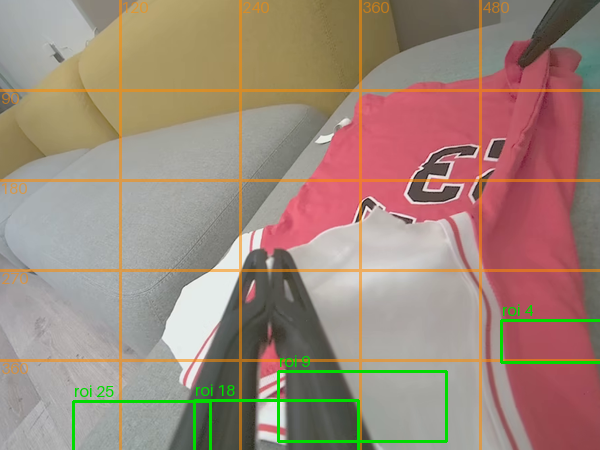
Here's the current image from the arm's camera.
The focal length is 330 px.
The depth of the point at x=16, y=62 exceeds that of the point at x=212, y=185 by 145.9 cm.
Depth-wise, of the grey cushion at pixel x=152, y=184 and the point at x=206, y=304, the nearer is the point at x=206, y=304.
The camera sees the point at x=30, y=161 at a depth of 199.5 cm.
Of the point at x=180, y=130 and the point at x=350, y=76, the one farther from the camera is the point at x=180, y=130.
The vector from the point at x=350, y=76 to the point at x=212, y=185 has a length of 39.5 cm.
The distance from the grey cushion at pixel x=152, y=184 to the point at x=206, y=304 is 40.1 cm.
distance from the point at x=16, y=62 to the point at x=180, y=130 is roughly 213.3 cm
